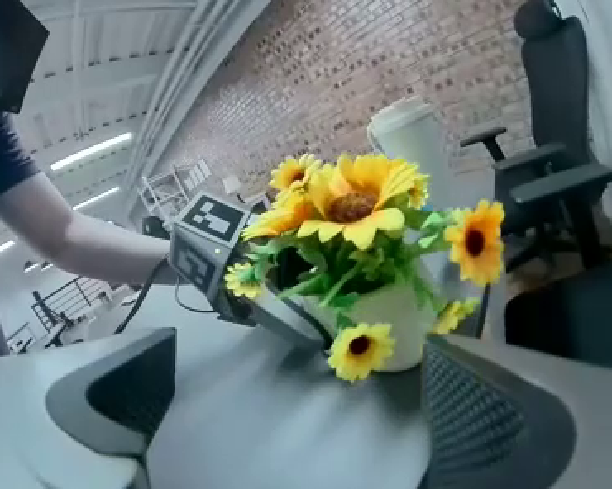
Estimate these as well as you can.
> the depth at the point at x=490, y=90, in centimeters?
117.2
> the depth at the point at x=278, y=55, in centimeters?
186.9
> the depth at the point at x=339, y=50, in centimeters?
156.6
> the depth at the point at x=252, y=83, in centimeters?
222.2
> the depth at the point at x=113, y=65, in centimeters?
189.3
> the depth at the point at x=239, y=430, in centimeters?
20.6
